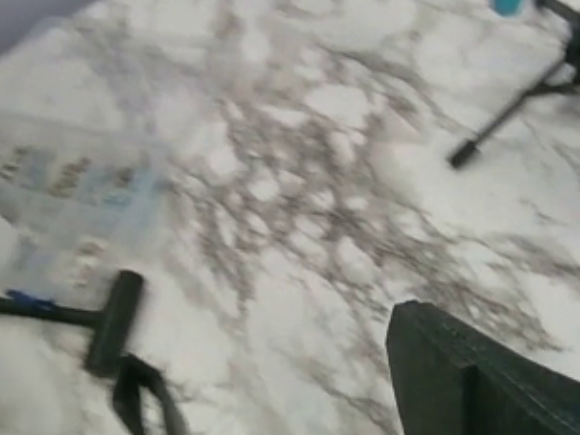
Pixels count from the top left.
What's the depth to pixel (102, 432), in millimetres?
Roughly 460 millimetres from the viewpoint.
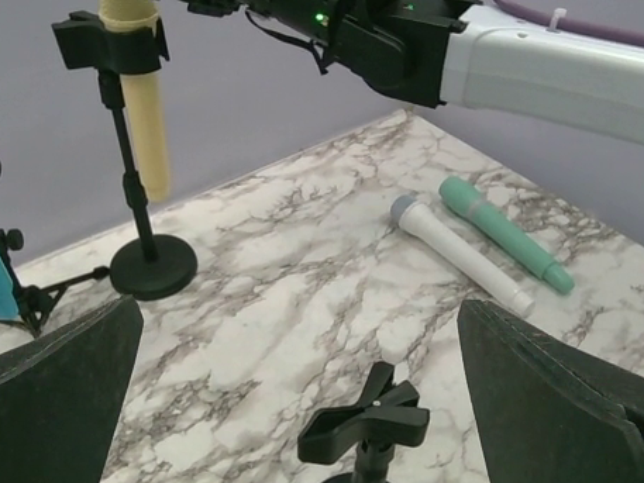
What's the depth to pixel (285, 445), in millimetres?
Roughly 543 millimetres from the viewpoint.
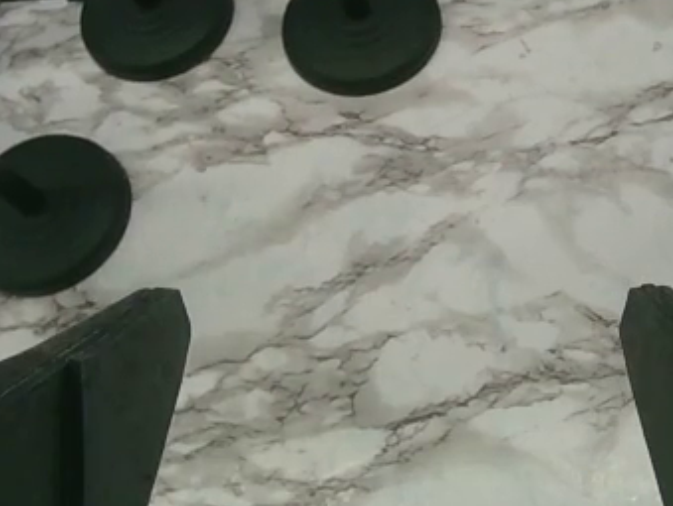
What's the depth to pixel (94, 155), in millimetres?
Roughly 523 millimetres from the viewpoint.
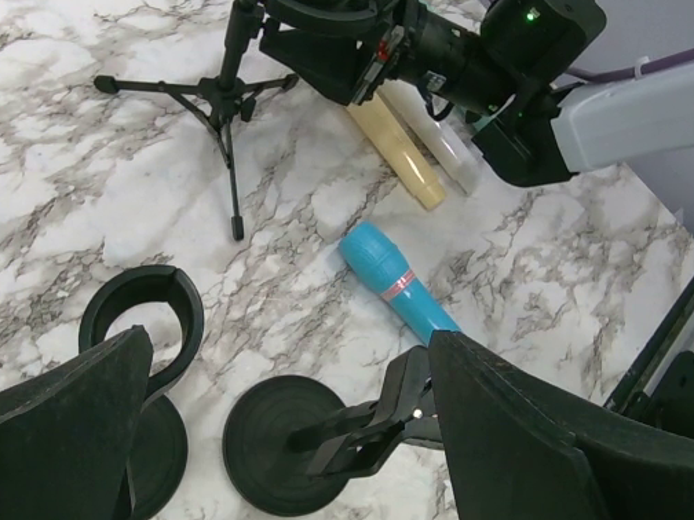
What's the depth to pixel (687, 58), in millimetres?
Roughly 370 millimetres from the viewpoint.
